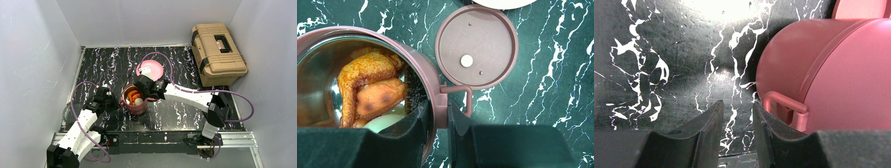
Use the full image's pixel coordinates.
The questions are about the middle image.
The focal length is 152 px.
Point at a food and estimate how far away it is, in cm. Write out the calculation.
Position in the image: (372, 87)
Edge pixels: (356, 108), (404, 85)
Size in the image = sqrt((404 - 356)^2 + (108 - 85)^2) = 53 px
Real size ≈ 5.9 cm
Depth = focal length * real size / size in the image = 152 * 5.9 / 53 = 16.9 cm
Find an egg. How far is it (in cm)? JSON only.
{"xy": [384, 122], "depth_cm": 15.9}
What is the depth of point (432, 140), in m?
0.129
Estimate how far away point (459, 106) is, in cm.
29.1
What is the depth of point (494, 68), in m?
0.276
